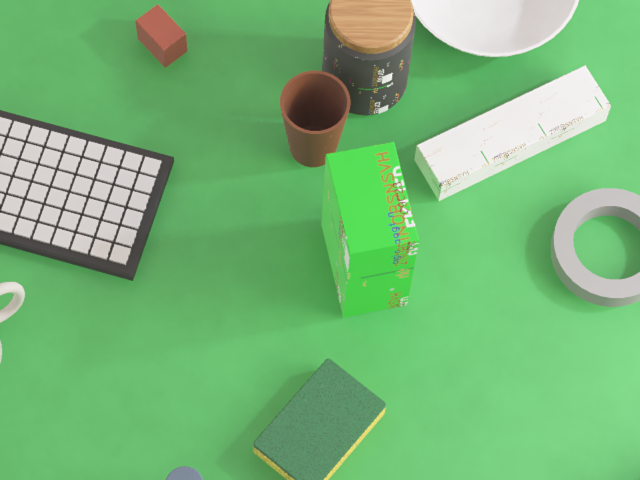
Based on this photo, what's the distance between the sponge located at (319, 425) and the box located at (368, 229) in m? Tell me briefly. Straight line: 0.20 m.
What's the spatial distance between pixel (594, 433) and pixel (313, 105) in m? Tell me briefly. It's about 0.41 m.
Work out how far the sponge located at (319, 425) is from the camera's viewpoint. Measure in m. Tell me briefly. It's about 1.83 m away.
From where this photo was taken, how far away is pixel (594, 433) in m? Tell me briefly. It's about 1.86 m away.
